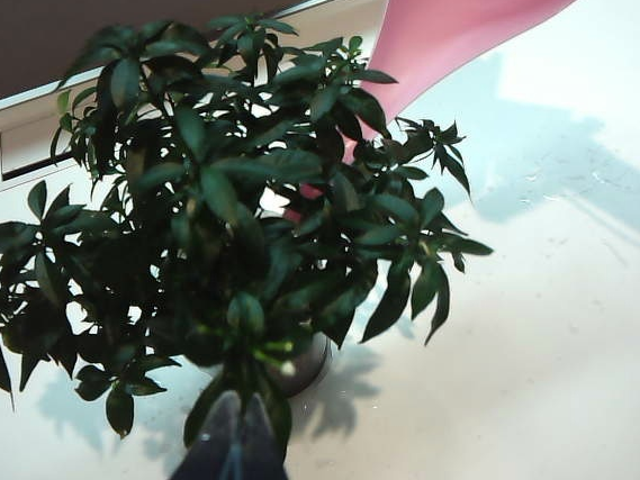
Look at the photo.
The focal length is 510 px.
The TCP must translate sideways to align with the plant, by 2.2 cm to the left.
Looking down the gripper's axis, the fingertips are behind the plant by 7.4 cm.
